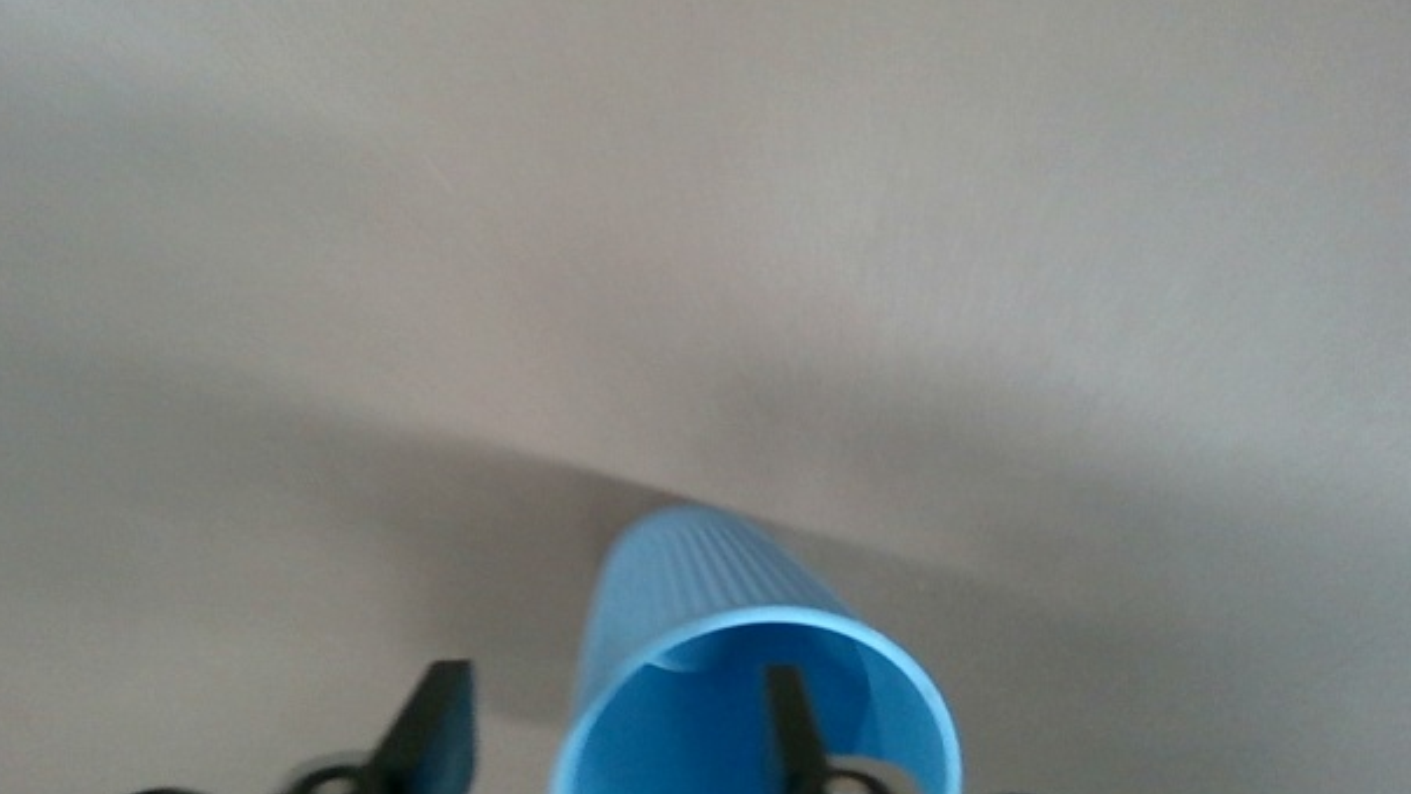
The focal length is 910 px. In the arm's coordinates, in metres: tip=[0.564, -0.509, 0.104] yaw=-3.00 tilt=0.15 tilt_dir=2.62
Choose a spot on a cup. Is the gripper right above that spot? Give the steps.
Cup: pixel (710, 607)
Where the gripper would land: (601, 641)
Offset right in the image ≈ 0.019 m
Offset up in the image ≈ 0.021 m
Image right, in the arm's axes = (cos(yaw), sin(yaw)) = (cos(-3.00), sin(-3.00)) = (-0.990, -0.141)
Image up, in the arm's axes = (-sin(yaw), cos(yaw)) = (0.141, -0.990)
Move = offset right × image right + offset up × image up = 0.019 × (-0.990, -0.141) + 0.021 × (0.141, -0.990) = (-0.016, -0.023) m
Target = tip + move = (0.564, -0.509) + (-0.016, -0.023) = (0.548, -0.532) m
Distance to move = √((-0.016)² + (-0.023)²) = 0.028 m
Lined up (within 0.02 m)? 0.028 ≥ 0.02, so no
